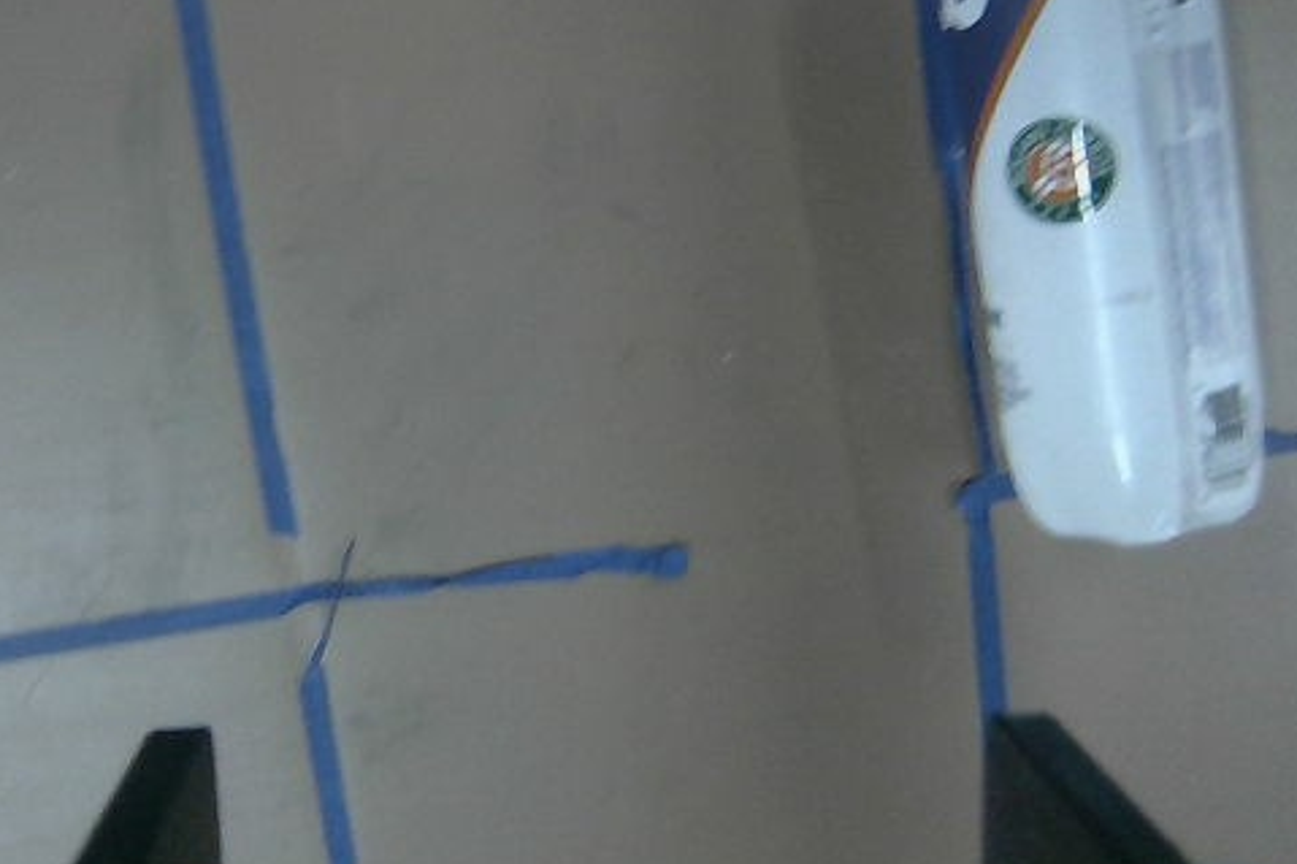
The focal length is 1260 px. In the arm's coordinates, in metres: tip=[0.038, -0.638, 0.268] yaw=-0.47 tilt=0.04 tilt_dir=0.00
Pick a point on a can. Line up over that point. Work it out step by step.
Can: pixel (1079, 74)
Where the gripper would land: (513, 398)
Offset right in the picture ≈ 0.158 m
Offset up in the picture ≈ 0.100 m
Picture right, in the arm's axes = (cos(yaw), sin(yaw)) = (cos(-0.47), sin(-0.47)) = (0.892, -0.453)
Picture up, in the arm's axes = (-sin(yaw), cos(yaw)) = (0.453, 0.892)
Move = offset right · picture right + offset up · picture up = 0.158 · (0.892, -0.453) + 0.100 · (0.453, 0.892) = (0.186, 0.018) m
Target = tip + move = (0.038, -0.638) + (0.186, 0.018) = (0.224, -0.620) m
Length of the move = √(0.186² + 0.018²) = 0.187 m
Already lined up (within 0.02 m)? 0.187 ≥ 0.02, so no
